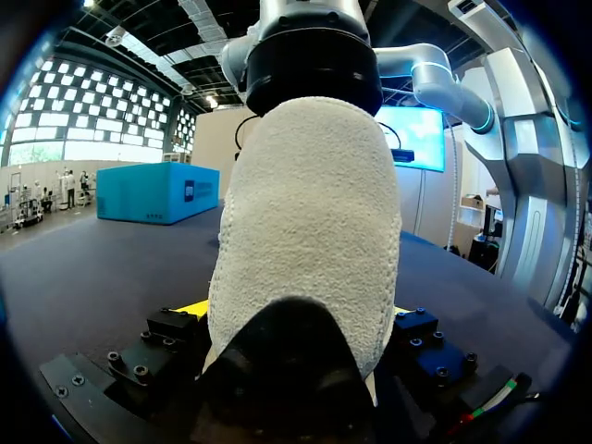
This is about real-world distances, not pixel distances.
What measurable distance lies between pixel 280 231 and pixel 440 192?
2877 mm

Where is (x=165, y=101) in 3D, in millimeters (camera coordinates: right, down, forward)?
(-4196, -4064, 4335)

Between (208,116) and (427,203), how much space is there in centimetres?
322.6

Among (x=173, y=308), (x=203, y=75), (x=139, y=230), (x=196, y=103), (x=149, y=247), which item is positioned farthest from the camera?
(x=196, y=103)

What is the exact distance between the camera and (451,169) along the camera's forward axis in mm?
2008

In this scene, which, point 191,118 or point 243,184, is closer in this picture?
point 243,184

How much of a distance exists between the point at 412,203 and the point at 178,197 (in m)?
2.46

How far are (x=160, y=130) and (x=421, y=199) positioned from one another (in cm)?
689.5

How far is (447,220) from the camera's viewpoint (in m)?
2.14

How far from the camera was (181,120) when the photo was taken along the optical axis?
16.341 feet

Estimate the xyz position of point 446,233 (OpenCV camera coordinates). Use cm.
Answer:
(216.0, 10.3, 216.8)

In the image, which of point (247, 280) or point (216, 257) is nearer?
point (247, 280)

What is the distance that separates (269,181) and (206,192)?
0.60 meters

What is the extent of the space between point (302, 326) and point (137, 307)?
6.03 inches

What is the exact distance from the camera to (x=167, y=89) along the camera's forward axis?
395.5 centimetres

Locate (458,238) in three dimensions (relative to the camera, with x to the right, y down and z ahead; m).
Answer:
(2.362, 0.171, 2.082)

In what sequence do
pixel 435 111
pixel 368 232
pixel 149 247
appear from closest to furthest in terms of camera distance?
pixel 368 232
pixel 149 247
pixel 435 111

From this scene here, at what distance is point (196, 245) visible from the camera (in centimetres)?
27.8

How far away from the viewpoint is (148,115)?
3.91 m

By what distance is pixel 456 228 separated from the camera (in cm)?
213.6

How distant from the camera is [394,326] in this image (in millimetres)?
65

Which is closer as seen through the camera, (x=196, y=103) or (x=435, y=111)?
(x=435, y=111)

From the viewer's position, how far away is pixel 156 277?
0.540ft
